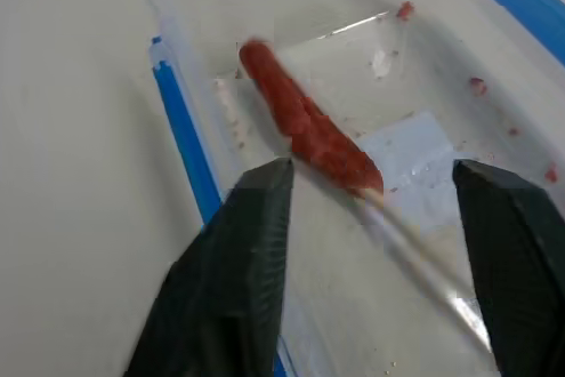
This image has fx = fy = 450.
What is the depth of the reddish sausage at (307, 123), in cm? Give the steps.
Real size ~ 1.9 cm
Endpoints: (289, 140), (321, 110)
Apparent size = sqrt((321 - 289)**2 + (140 - 110)**2) = 44 px
Depth = focal length * real size / apparent size = 450 * 1.9 / 44 = 19.4 cm
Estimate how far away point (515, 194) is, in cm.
7.4
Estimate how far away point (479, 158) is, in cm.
19.4
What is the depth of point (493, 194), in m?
0.080
